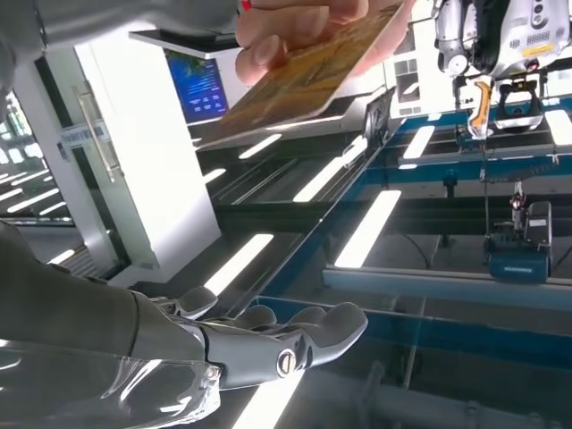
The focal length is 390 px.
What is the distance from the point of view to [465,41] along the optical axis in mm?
1758

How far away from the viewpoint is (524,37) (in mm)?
1668

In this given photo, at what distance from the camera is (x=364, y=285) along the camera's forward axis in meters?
2.558

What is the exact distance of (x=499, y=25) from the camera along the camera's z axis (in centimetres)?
169.9

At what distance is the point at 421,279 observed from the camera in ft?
7.690
